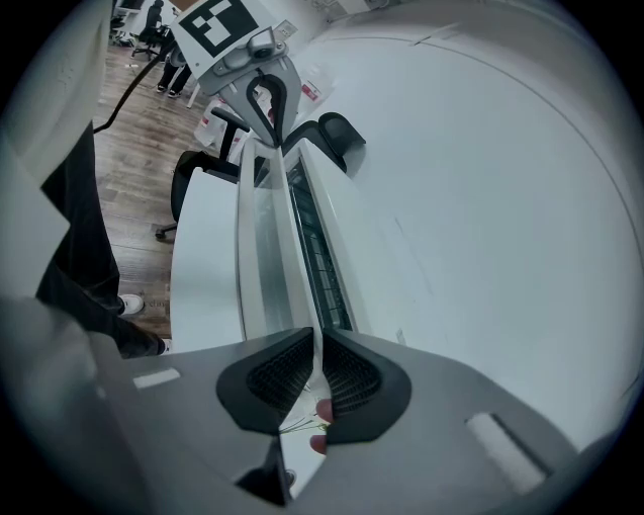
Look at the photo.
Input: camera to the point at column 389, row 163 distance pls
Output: about 59.2 cm
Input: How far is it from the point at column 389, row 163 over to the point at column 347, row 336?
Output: about 75.2 cm
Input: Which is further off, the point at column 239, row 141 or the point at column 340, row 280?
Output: the point at column 239, row 141
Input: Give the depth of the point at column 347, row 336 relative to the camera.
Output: about 9.1 cm
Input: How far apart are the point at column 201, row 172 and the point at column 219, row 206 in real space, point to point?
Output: about 13.4 cm
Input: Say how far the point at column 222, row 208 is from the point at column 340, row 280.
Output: about 37.9 cm
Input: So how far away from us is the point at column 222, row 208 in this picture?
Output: about 35.2 cm
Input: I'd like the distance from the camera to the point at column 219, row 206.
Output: about 34.6 cm
